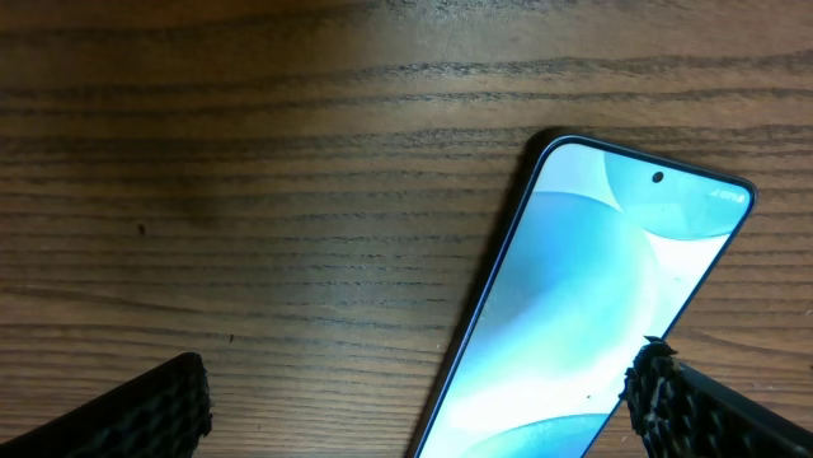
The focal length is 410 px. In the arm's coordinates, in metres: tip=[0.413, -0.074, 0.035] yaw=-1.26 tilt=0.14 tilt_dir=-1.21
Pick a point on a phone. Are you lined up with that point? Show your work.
Phone: pixel (625, 223)
Where the gripper would land: (387, 279)
Gap right in the image ~ 0.072 m
Gap up in the image ~ 0.020 m
Image right, in the arm's axes = (cos(yaw), sin(yaw)) = (cos(-1.26), sin(-1.26)) = (0.306, -0.952)
Image up, in the arm's axes = (-sin(yaw), cos(yaw)) = (0.952, 0.306)
Move = gap right * image right + gap up * image up = 0.072 * (0.306, -0.952) + 0.020 * (0.952, 0.306) = (0.041, -0.062) m
Target = tip + move = (0.413, -0.074) + (0.041, -0.062) = (0.454, -0.136) m
Length of the move = sqrt(0.041**2 + (-0.062)**2) = 0.074 m
Lined up (within 0.02 m)? 0.074 >= 0.02, so no
